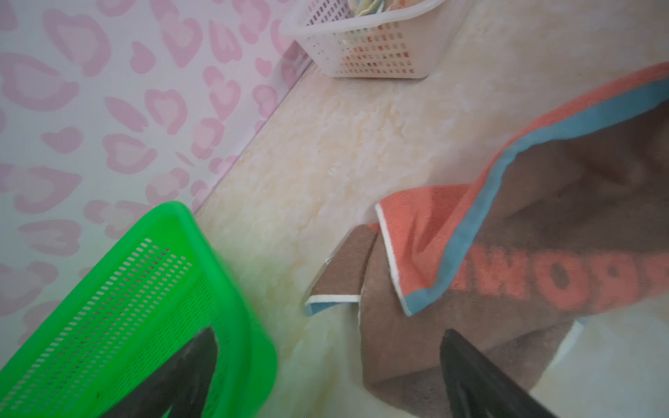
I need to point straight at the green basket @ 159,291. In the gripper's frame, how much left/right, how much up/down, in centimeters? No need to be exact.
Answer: left 23 centimeters; down 15 centimeters
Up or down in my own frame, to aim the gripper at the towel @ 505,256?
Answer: down
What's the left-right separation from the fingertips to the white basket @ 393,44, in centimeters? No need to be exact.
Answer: right 9 centimeters
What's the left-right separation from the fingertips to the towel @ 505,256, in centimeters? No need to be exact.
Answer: right 14 centimeters
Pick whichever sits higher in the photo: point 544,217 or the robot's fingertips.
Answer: point 544,217
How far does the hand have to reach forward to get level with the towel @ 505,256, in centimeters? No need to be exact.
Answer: 8 centimeters
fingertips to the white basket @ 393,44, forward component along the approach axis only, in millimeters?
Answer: 279 millimeters
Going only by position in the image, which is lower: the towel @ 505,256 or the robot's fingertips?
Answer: the robot's fingertips
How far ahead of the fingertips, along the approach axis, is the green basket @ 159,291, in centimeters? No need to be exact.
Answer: 18 centimeters
